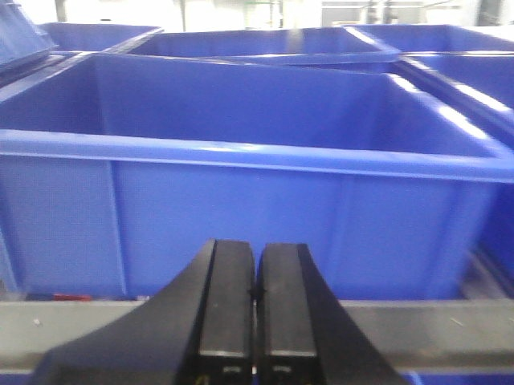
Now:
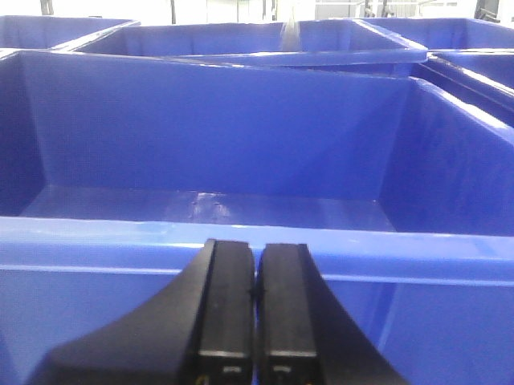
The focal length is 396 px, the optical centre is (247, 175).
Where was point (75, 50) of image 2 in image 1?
[127, 52]
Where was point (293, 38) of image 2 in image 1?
[297, 43]
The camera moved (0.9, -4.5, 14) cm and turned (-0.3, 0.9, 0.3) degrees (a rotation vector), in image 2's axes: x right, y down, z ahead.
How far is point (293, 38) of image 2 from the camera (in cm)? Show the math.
In image 1: (297, 43)
Lens distortion: small
With the camera's turn undone = (297, 43) rotated by (0.3, -0.9, -0.3) degrees = (290, 41)
Disparity in x = 290 − 293 = -3 px, too small to triangulate
Depth ≈ 72.7 cm
